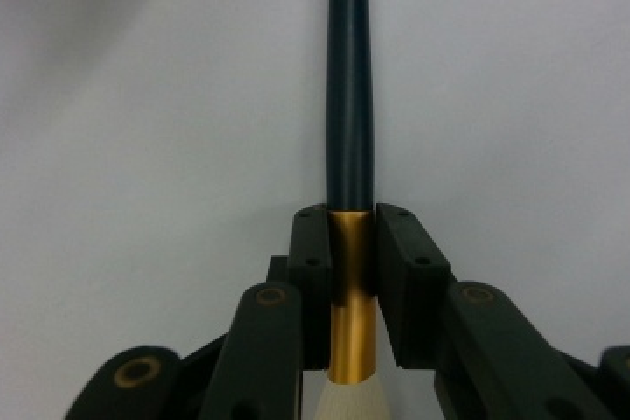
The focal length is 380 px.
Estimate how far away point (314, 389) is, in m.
0.10
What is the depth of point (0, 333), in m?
0.11
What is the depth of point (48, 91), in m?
0.10
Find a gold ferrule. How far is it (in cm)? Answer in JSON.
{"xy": [352, 223], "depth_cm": 8.8}
